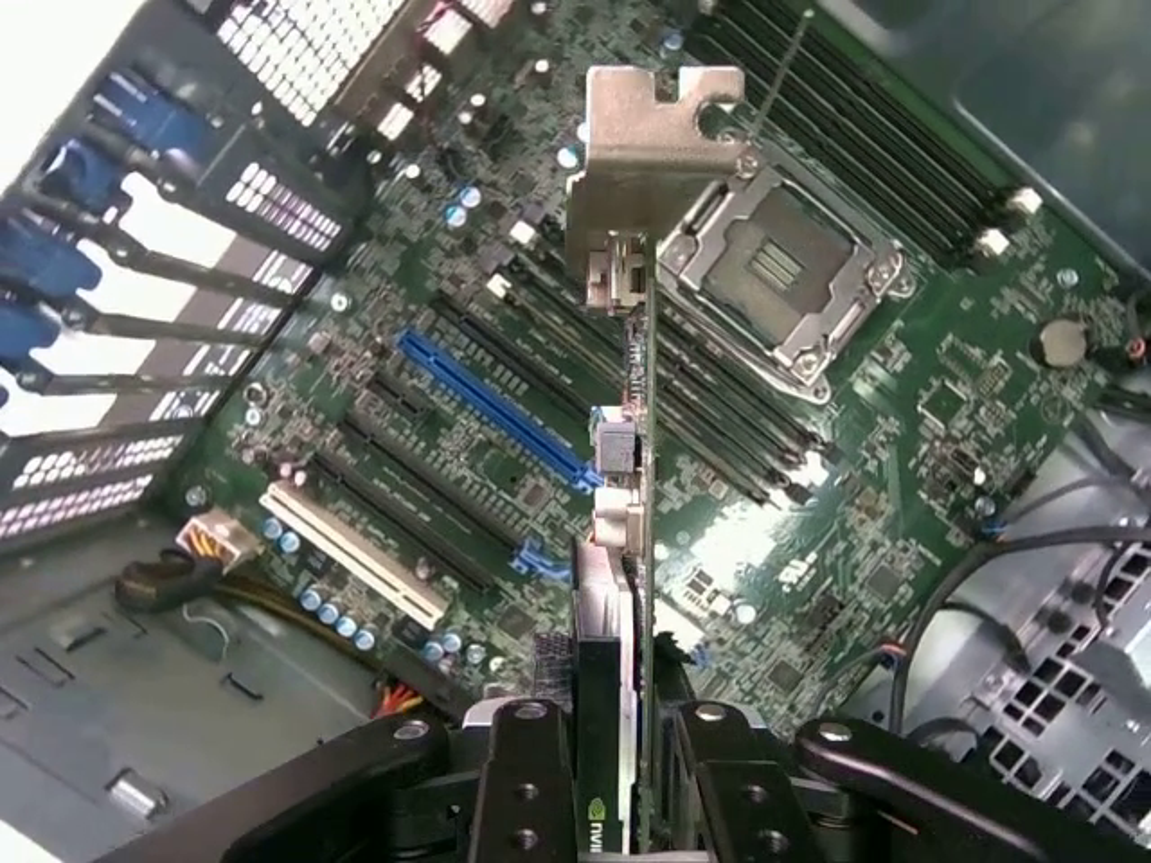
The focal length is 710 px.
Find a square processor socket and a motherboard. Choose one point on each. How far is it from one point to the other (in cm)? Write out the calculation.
Square processor socket: at (774, 265), depth ≈ 28.7 cm
Motherboard: at (401, 450), depth ≈ 28.8 cm
Offset in the image plane ≈ 16.9 cm
Depth offset = 28.8 − 28.7 = 0.1 cm
Total distance = √(offset in the image plane² + depth offset²) = √(16.9² + 0.1²) = 16.9 cm
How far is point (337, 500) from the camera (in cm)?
29.1
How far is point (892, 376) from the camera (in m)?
0.293
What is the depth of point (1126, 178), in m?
0.256
